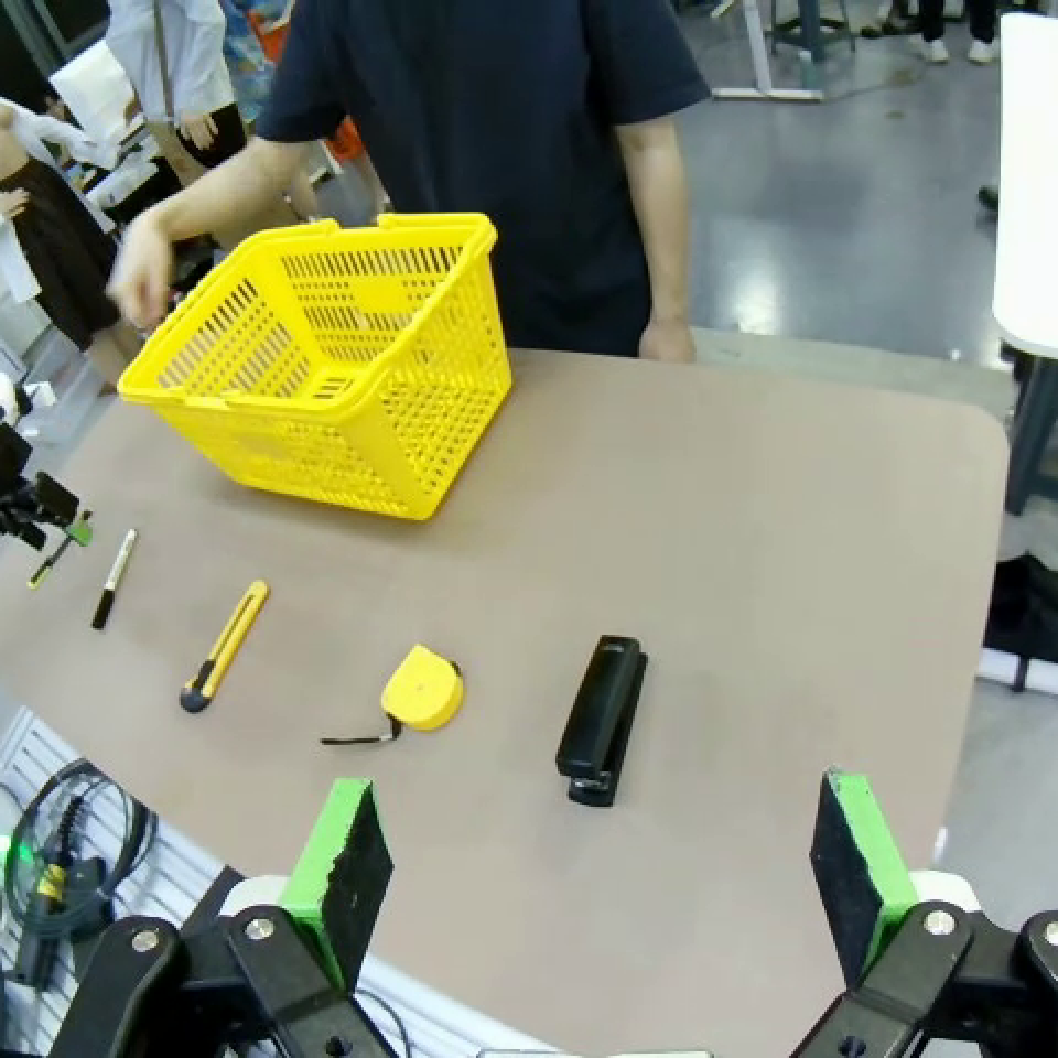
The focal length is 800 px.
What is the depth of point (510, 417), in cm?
78.9
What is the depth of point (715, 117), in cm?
301.8
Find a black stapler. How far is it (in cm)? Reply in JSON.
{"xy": [602, 715], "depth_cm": 52.8}
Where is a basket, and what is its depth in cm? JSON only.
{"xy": [338, 358], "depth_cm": 90.5}
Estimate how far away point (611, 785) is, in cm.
52.4
